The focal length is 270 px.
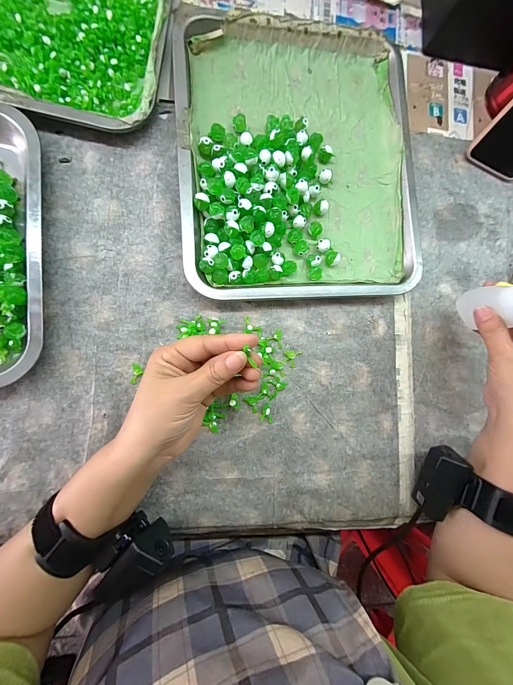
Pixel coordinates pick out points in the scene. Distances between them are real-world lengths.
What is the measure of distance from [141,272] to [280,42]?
305mm

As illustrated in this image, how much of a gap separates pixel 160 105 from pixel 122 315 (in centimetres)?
23.2

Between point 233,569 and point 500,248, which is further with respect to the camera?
point 500,248

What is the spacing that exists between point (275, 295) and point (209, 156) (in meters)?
0.17

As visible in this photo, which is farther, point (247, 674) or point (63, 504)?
point (63, 504)

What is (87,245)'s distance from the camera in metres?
0.27

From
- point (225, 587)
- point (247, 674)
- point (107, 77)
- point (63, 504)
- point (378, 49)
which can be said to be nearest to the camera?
point (247, 674)

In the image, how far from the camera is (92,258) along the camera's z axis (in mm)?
269

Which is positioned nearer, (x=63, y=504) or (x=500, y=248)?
(x=63, y=504)

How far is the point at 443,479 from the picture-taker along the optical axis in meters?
0.27

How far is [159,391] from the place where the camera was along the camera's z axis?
19.0 centimetres

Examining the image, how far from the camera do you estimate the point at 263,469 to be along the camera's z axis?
27.8cm

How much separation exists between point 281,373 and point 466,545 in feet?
0.79

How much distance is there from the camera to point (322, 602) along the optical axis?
0.22 metres

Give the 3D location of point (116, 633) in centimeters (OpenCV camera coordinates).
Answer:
(-11.1, 23.1, 21.2)

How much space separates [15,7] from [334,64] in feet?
1.08

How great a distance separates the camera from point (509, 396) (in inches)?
9.45

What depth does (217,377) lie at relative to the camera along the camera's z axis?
194 millimetres

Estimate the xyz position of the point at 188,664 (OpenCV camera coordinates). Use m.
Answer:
(-0.044, 0.208, 0.172)

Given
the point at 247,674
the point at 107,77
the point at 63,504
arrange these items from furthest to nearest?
the point at 107,77 → the point at 63,504 → the point at 247,674

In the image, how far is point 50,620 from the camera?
0.709 feet

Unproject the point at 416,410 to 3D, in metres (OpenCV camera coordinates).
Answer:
(0.186, 0.079, 0.310)

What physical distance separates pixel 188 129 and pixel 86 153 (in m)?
0.11
